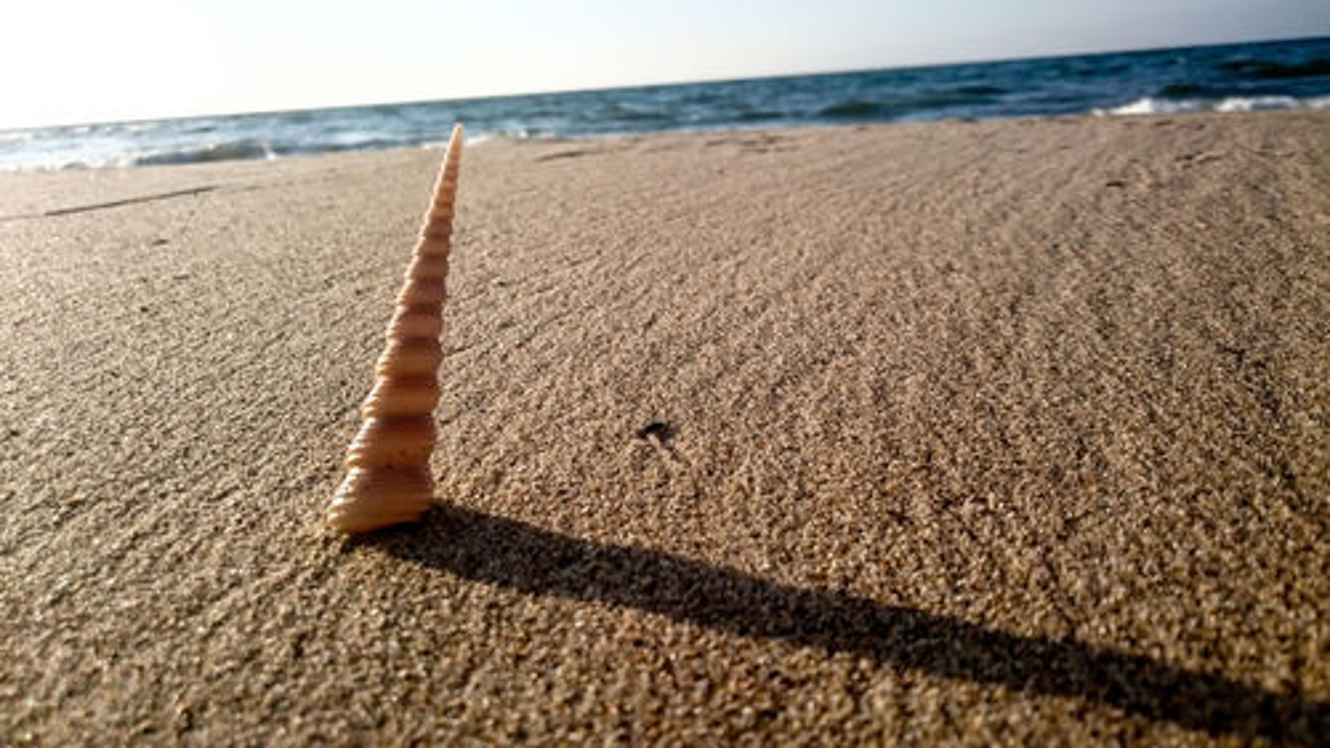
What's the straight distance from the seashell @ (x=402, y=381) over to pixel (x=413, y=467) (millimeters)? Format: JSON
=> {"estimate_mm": 11}
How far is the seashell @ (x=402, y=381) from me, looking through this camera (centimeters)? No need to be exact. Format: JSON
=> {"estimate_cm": 11}
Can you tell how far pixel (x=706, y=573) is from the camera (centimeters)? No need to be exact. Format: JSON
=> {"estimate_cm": 11}
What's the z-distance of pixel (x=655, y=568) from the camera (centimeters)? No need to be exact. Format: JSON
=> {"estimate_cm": 11}
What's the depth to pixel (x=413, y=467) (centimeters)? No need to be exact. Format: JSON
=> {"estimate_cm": 12}
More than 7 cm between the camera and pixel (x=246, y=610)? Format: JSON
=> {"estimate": true}
